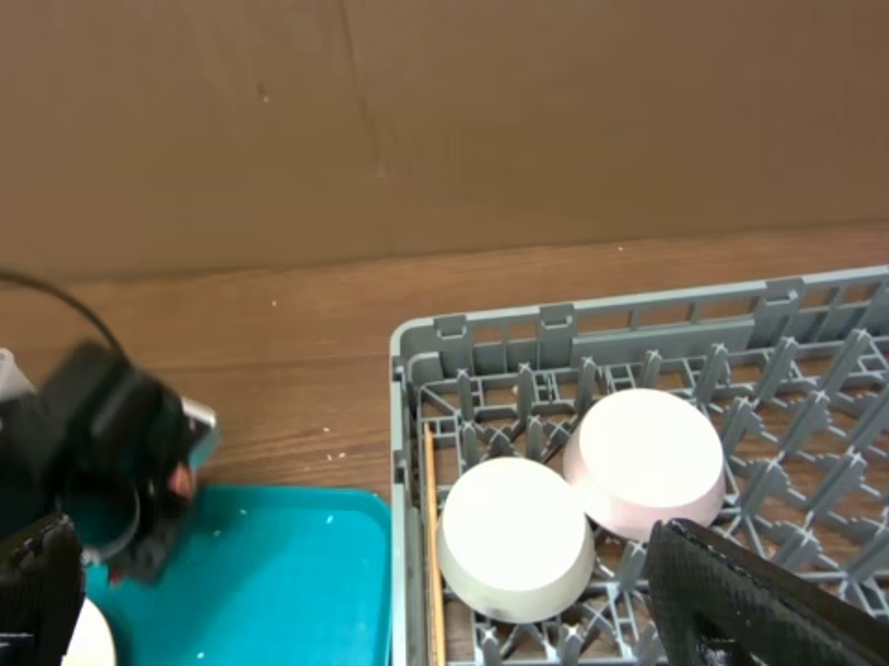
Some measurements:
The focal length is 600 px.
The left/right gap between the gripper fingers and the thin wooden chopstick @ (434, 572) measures 5.2 cm to the right.
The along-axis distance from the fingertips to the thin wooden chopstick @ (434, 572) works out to 27.7 cm.
